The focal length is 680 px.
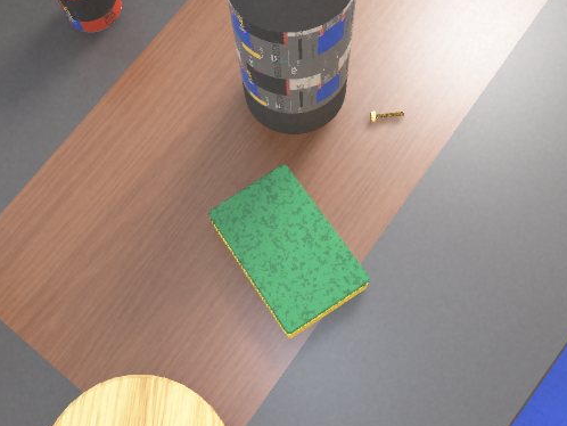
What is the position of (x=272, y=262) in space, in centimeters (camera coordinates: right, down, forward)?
(-0.8, 3.7, 51.5)

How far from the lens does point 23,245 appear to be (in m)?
0.554

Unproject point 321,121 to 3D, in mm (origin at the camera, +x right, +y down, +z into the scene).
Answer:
(32, -76, 568)

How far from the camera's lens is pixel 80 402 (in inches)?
19.67

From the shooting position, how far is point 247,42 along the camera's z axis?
463 mm

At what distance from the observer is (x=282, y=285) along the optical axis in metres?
0.510

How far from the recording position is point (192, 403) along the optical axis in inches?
19.59

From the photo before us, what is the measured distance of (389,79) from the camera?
59.1 centimetres

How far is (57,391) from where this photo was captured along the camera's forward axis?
0.517 m

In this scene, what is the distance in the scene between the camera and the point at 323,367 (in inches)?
20.38

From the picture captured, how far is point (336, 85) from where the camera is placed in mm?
528

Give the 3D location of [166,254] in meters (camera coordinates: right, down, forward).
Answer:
(-0.095, 0.034, 0.548)
